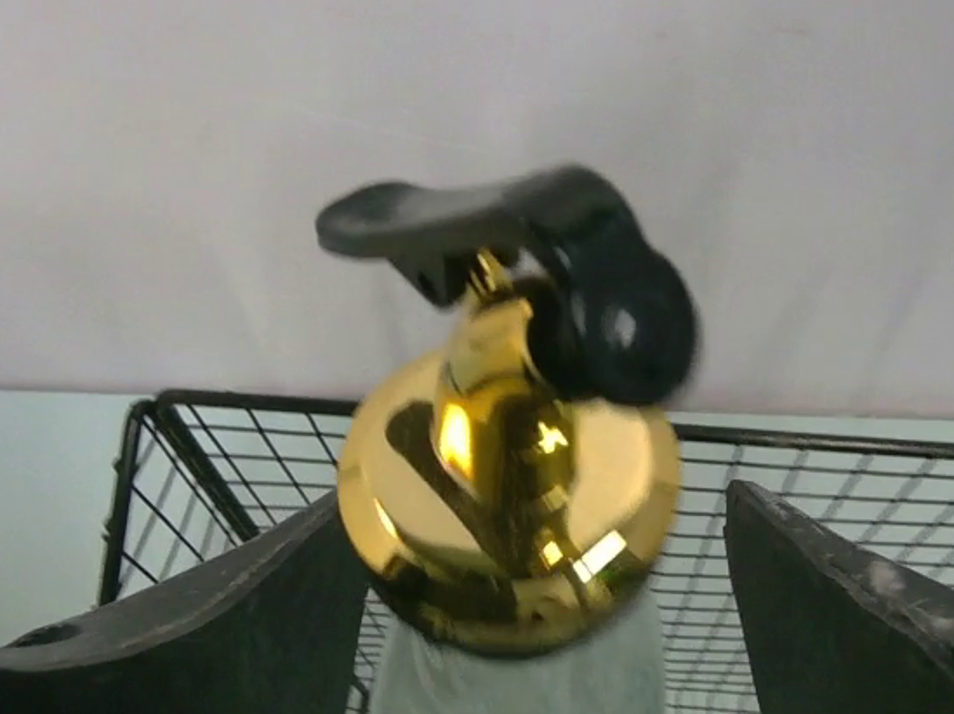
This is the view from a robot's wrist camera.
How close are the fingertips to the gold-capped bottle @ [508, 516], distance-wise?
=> 59 mm
